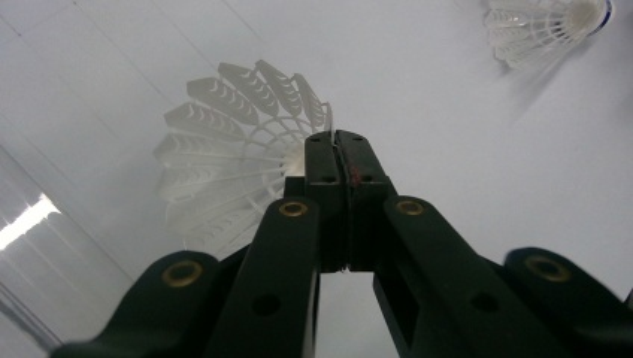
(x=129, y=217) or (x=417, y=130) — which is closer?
(x=129, y=217)

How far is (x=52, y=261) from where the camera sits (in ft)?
0.475

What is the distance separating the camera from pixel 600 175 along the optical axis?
0.714 ft

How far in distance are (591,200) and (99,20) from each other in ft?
1.026

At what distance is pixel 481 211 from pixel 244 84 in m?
0.157

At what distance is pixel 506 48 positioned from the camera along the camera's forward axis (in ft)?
0.704

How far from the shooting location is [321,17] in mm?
191

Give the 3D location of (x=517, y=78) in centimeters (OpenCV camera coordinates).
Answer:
(13.3, -6.8, 21.4)

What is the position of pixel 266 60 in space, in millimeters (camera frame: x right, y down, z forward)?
(-28, -66, 180)

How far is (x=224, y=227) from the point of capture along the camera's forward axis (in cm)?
16.4

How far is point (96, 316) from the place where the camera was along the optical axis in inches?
5.72

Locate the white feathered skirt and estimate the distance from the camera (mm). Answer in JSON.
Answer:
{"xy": [232, 149], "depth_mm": 169}

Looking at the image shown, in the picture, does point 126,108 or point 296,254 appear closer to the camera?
point 296,254

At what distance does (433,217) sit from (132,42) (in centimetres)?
17.2

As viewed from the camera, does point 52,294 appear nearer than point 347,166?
No

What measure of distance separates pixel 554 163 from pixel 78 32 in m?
0.287

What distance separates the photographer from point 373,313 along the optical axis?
0.172 metres

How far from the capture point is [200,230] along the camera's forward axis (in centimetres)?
16.1
